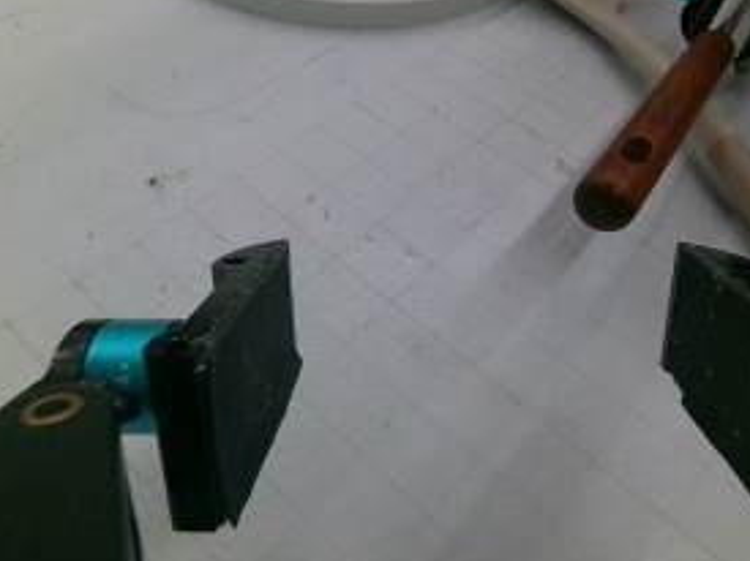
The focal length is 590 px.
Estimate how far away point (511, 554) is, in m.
0.14
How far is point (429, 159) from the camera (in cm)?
21.9
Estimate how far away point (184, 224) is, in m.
0.19
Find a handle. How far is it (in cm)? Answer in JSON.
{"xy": [617, 183], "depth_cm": 16.8}
